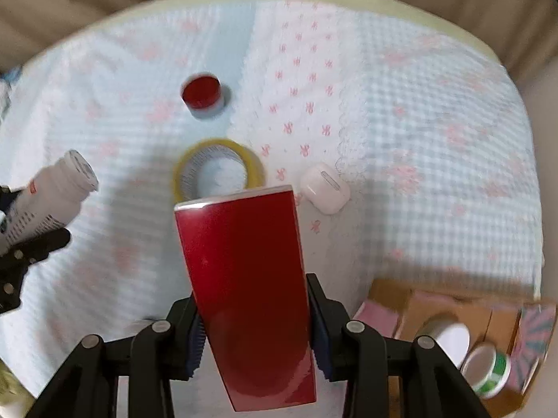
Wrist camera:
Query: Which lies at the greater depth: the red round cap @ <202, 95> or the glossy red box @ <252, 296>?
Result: the red round cap
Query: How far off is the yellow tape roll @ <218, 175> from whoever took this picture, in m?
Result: 0.297 m
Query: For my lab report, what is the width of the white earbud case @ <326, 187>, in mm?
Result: 61 mm
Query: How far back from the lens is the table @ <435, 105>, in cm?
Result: 26.6 cm
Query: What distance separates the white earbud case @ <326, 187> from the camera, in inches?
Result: 10.7 in
